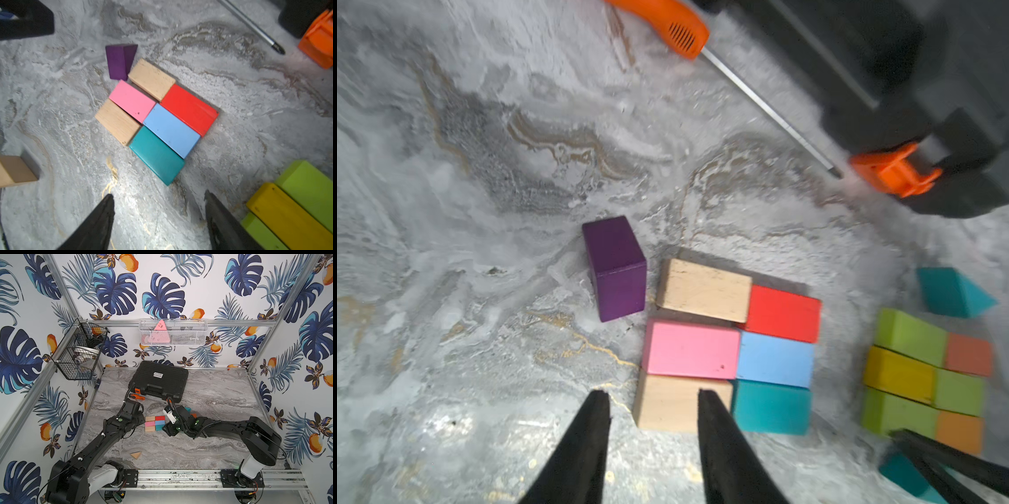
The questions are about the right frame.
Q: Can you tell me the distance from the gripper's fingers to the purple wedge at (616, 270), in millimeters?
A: I'd put it at 75 millimeters.
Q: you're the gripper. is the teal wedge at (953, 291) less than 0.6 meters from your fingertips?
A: yep
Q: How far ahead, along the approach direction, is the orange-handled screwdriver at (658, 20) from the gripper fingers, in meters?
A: Estimated 0.169 meters.
